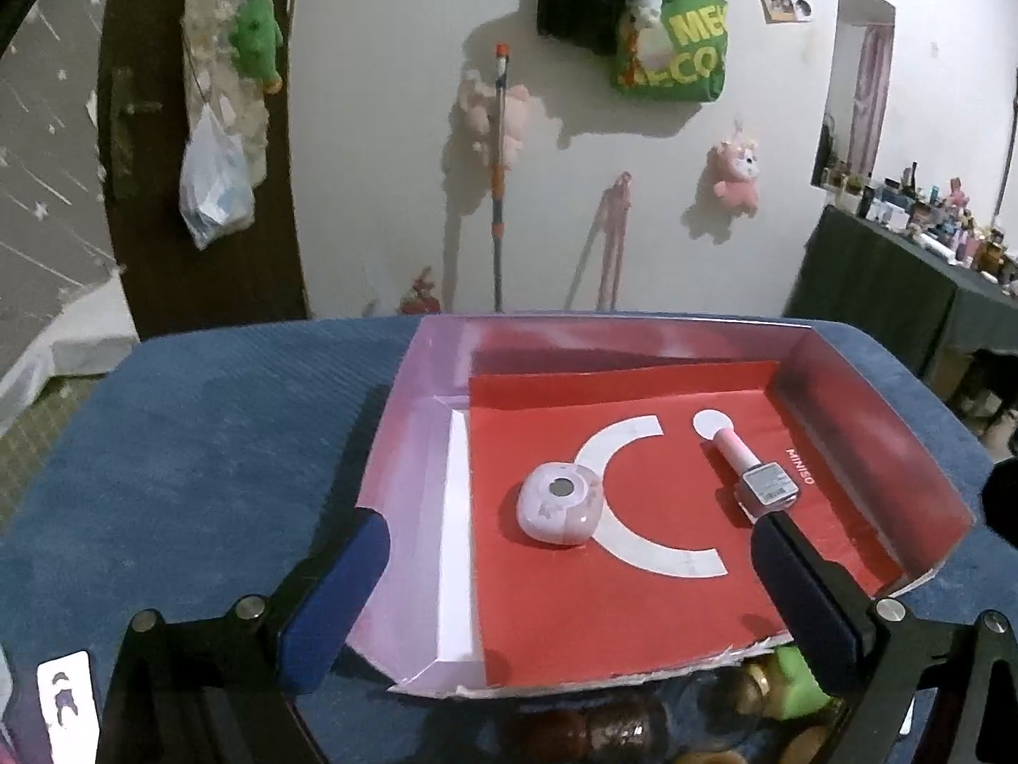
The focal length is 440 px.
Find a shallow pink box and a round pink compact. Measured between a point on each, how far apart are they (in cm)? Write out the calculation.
Shallow pink box: pixel (400, 447), depth ≈ 23.3 cm
Round pink compact: pixel (561, 502), depth ≈ 22.9 cm
Difference in the image plane ≈ 9.4 cm
Depth difference = 23.3 − 22.9 = 0.4 cm
Straight-line distance = √(difference in the image plane² + depth difference²) = √(9.4² + 0.4²) = 9.4 cm
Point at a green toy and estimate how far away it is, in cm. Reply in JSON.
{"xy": [797, 682], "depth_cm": 13.9}
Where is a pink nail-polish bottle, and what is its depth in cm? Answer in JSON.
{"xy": [757, 475], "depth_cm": 25.7}
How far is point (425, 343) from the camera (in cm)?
28.9
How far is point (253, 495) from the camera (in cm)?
22.8
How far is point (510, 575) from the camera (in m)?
0.214
